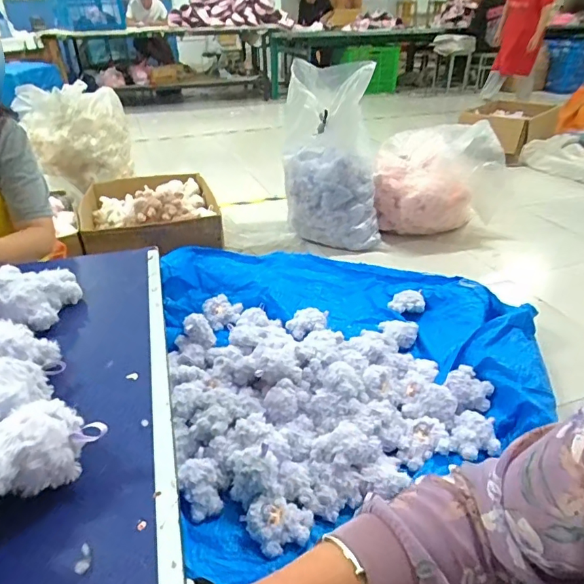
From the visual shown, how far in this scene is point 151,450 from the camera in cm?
46.2

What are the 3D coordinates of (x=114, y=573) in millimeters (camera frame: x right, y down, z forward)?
(-140, 221, 358)

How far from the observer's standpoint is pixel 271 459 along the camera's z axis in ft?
3.259

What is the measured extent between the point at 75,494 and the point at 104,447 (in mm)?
52

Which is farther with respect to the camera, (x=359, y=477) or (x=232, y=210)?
(x=232, y=210)

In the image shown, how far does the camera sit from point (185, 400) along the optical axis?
1120 mm

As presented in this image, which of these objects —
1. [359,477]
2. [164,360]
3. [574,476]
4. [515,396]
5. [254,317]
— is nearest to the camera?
[574,476]

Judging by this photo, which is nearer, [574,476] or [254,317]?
[574,476]

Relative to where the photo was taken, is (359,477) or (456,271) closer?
(359,477)

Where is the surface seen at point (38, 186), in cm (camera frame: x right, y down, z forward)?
(-54.3, -22.6, 97.7)

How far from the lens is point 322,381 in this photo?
115.4 cm

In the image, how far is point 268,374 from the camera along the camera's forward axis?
1146 mm

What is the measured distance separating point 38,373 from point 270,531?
0.601m

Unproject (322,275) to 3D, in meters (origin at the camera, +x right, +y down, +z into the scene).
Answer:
(0.115, -0.062, 1.701)

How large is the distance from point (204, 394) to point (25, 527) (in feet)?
2.447

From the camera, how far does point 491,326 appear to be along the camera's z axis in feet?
4.363

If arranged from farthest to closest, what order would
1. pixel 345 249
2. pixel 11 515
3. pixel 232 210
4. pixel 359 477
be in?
pixel 232 210, pixel 345 249, pixel 359 477, pixel 11 515

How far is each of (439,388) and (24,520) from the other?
0.972 m

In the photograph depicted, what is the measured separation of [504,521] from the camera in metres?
0.319

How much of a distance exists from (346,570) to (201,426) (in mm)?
810

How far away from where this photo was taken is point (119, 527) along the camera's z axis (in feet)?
1.287

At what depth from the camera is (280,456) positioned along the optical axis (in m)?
1.028

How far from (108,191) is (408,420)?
4.754 feet
